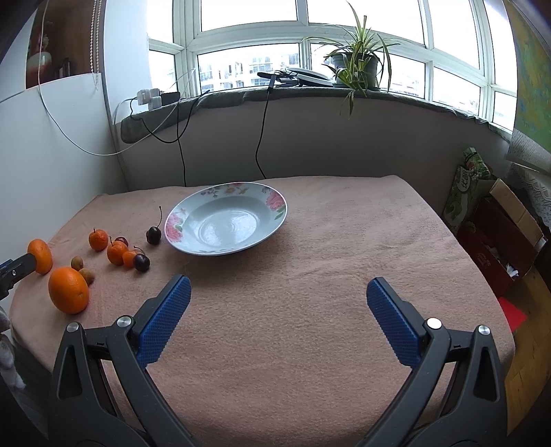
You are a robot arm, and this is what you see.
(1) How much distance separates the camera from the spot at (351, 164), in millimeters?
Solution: About 563 mm
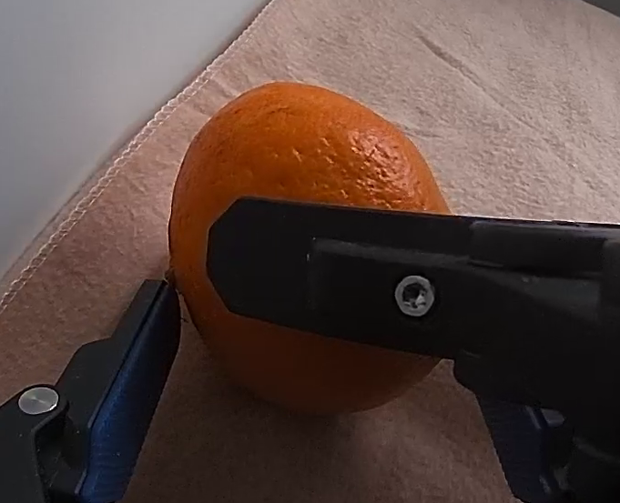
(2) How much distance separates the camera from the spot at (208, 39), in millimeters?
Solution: About 187 mm
